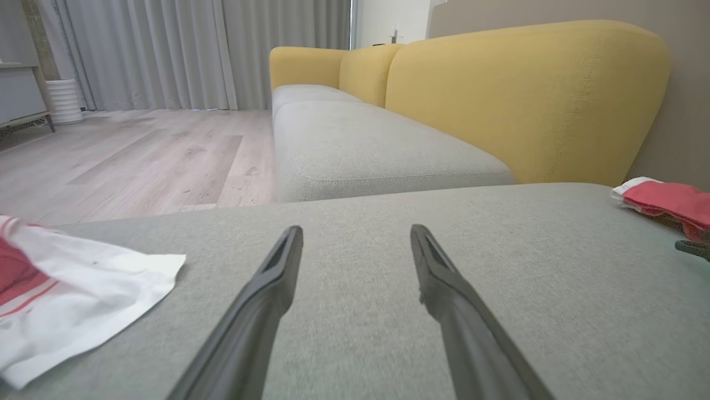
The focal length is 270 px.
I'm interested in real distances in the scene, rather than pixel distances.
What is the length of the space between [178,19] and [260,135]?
1794mm

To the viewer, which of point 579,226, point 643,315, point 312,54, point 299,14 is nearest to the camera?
point 643,315

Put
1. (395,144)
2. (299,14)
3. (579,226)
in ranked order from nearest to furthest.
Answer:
(579,226) → (395,144) → (299,14)

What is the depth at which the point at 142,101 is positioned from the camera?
9.472 ft

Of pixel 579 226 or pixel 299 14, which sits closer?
pixel 579 226

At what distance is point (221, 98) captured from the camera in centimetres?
304.2

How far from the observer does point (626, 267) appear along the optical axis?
0.817ft

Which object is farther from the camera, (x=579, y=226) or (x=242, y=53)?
(x=242, y=53)

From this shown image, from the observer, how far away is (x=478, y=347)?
0.218 ft

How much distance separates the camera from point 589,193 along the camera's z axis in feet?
1.429

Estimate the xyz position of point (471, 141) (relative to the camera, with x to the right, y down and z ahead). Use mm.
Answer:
(374, -228, 876)

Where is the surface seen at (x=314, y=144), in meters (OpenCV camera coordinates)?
(-0.103, -0.170, 0.678)

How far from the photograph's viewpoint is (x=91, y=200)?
3.553ft

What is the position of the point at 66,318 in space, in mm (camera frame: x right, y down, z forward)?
(-184, 67, 162)

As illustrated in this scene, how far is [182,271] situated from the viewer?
21.4 centimetres

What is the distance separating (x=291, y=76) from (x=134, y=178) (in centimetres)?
167.5

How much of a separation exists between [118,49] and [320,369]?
388.4 centimetres

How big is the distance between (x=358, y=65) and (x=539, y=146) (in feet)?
5.322

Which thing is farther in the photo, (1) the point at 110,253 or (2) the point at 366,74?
(2) the point at 366,74

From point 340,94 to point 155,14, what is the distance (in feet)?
7.744

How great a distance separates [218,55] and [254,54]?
37.8 cm

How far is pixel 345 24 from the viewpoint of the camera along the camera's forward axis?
3.121 meters

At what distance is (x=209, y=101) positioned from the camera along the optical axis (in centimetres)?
303.8
